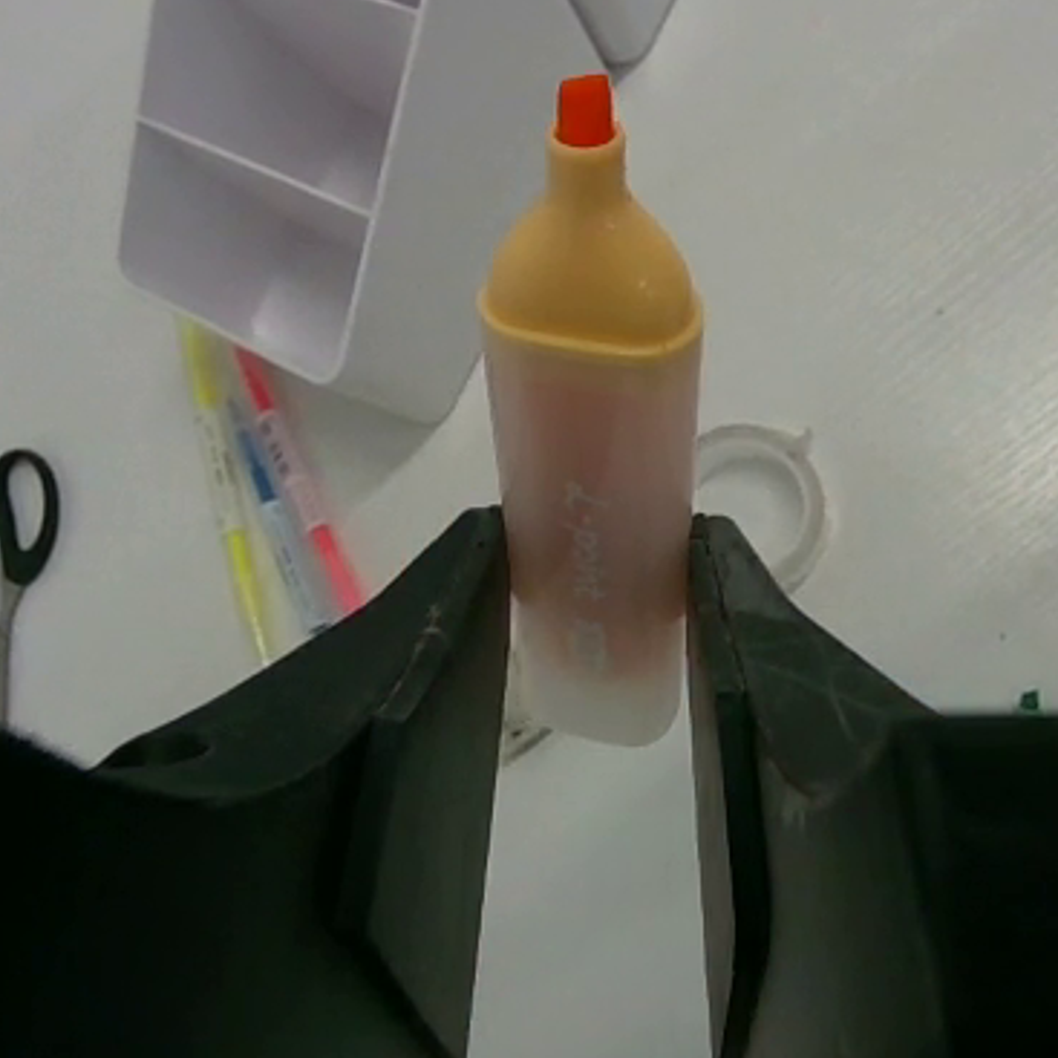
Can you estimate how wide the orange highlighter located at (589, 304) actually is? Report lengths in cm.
2.3
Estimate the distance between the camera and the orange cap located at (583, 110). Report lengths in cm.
10.0
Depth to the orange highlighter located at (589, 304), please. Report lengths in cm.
11.0
